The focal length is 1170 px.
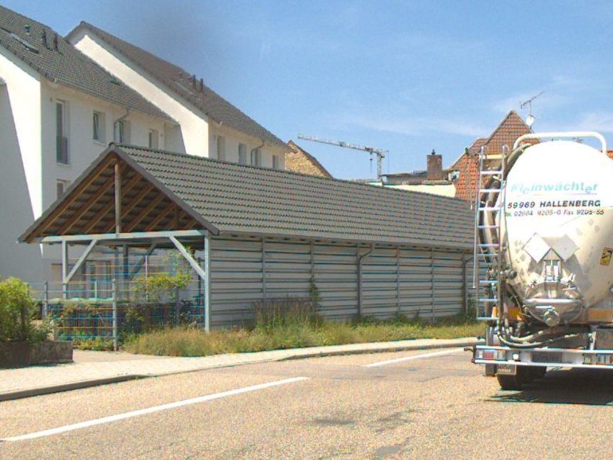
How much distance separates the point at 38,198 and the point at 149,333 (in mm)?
15289

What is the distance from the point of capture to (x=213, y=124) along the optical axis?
2033 inches

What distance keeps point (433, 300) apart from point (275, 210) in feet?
30.5

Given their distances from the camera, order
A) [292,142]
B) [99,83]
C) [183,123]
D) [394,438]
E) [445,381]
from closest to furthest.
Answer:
[394,438], [445,381], [99,83], [183,123], [292,142]

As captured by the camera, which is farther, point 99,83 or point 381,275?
point 99,83

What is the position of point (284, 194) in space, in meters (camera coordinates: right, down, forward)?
(-0.64, -0.96, 34.35)

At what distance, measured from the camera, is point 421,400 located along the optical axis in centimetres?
1721

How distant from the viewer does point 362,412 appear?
50.3ft

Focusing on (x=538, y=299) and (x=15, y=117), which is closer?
(x=538, y=299)

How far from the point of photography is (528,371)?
20.2 meters

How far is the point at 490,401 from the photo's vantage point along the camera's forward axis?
17.1 meters

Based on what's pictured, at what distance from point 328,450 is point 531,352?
578 centimetres

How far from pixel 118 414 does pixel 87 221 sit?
700 inches

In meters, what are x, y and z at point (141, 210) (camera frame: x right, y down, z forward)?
(-4.68, -0.50, 33.59)

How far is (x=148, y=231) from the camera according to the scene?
34.5 meters

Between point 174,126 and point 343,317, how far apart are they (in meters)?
19.9

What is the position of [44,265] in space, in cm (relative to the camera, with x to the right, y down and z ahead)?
(-905, 117, 4105)

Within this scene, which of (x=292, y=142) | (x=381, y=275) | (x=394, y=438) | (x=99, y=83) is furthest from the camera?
(x=292, y=142)

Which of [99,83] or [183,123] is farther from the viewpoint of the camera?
[183,123]

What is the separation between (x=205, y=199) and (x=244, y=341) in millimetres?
4110

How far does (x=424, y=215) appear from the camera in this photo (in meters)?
42.2

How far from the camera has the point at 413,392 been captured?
61.2 ft

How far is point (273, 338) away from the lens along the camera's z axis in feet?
94.2
